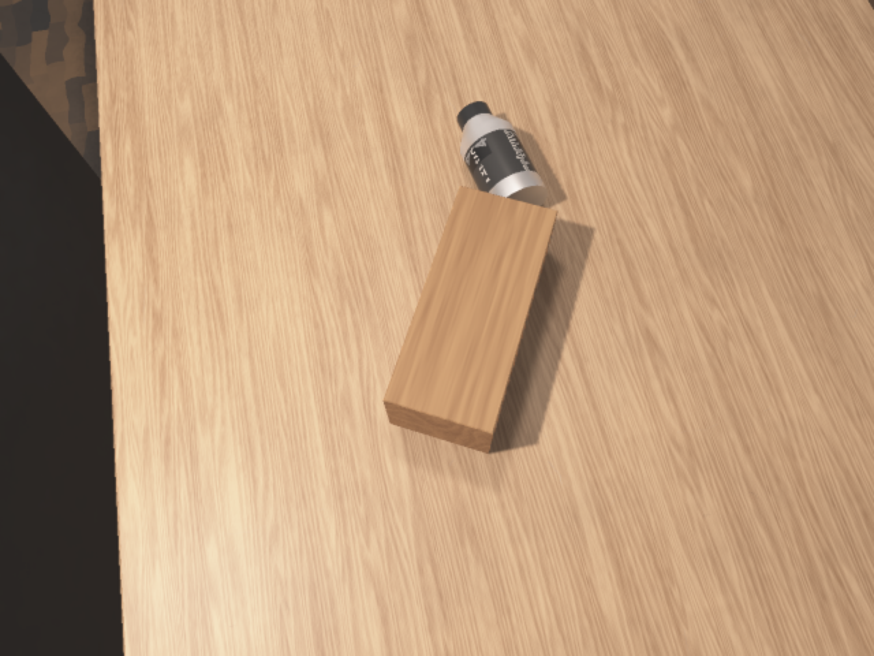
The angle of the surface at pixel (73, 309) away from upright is 0 deg.
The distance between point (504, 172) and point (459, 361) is 169 mm.
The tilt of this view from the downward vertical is 22 deg.
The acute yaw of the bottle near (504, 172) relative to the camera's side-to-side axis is 68 deg.
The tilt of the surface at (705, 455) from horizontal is 0 deg.
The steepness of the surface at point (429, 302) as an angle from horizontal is 0 deg.
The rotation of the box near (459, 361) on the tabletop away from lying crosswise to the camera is 72 deg.
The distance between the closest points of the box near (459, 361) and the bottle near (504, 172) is 4 mm.
